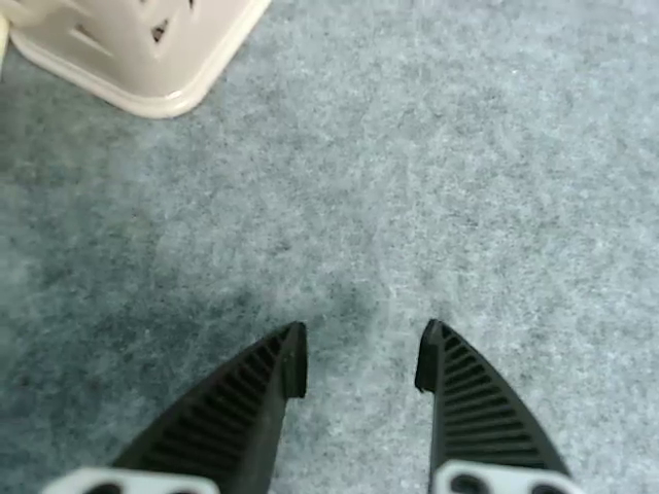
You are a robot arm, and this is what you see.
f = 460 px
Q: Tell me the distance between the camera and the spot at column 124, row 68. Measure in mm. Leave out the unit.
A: 138
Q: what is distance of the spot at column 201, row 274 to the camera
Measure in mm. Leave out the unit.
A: 146
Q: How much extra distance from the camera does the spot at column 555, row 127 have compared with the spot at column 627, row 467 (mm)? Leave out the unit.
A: 31
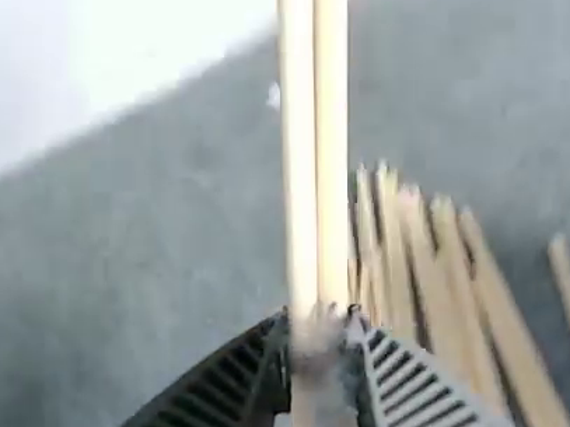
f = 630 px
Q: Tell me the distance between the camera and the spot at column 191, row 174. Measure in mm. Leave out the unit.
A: 402
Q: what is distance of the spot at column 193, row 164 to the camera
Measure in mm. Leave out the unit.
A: 404
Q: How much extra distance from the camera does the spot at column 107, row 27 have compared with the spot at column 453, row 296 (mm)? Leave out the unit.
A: 54
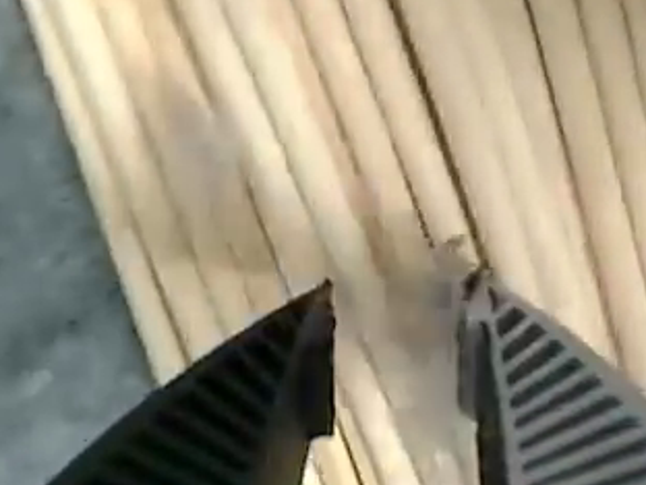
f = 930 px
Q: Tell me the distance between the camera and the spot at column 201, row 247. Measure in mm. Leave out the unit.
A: 133
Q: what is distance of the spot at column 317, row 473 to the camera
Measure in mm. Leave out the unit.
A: 145
